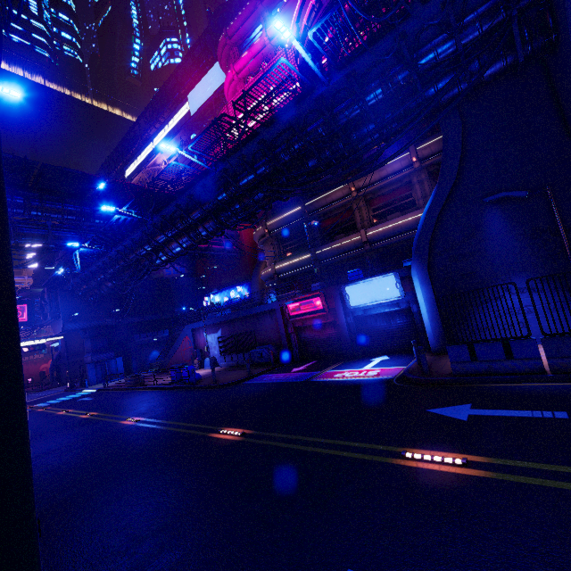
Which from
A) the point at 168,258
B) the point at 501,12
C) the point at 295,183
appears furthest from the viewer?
the point at 168,258

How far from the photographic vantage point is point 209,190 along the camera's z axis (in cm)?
1838

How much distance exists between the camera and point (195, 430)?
34.5 ft

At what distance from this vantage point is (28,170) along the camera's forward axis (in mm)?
23188

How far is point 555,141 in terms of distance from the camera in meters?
11.3

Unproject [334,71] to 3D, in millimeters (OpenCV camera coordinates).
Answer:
(1977, -8689, 11609)

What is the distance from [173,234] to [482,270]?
19.9m

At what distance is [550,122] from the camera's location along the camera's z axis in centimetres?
1139

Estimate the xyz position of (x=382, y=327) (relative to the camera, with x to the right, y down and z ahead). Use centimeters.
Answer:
(624, 273, 1839)

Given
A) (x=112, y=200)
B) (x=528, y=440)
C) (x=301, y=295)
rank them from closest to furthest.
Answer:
(x=528, y=440) < (x=301, y=295) < (x=112, y=200)

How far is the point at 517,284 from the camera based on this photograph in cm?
1220

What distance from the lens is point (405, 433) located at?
23.0ft

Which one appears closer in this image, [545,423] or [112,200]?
[545,423]

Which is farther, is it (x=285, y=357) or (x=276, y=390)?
(x=285, y=357)

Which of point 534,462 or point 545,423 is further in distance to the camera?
point 545,423

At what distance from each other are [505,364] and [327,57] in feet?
41.0

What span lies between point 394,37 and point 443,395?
1235cm

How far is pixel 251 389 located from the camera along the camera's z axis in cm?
1547

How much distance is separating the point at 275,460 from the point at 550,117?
16.0 meters

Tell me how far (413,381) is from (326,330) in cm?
1034

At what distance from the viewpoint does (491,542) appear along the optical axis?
366 cm

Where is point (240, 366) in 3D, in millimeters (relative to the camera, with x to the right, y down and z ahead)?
(-3861, 6920, 24469)

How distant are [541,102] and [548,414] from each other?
12.3m
